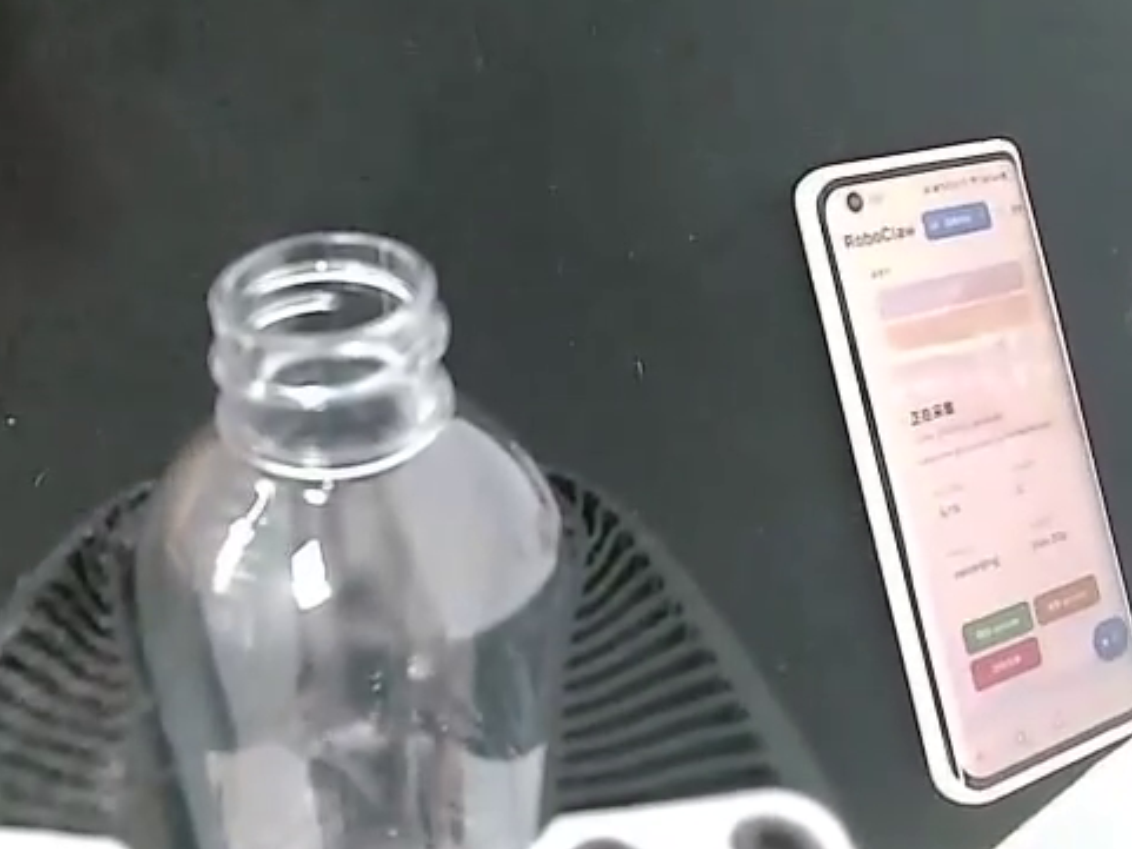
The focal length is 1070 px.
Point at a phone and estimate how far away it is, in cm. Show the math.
Position in the image: (980, 466)
Endpoints: (899, 156), (1051, 773)
Apparent span = sqrt((1051 - 899)**2 + (773 - 156)**2) = 635 px
Real span ~ 15.8 cm
Distance from the camera = focal length * real span / apparent span = 1070 * 15.8 / 635 = 26.6 cm
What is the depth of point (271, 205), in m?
0.222
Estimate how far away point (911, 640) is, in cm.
25.5
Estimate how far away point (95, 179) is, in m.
0.211
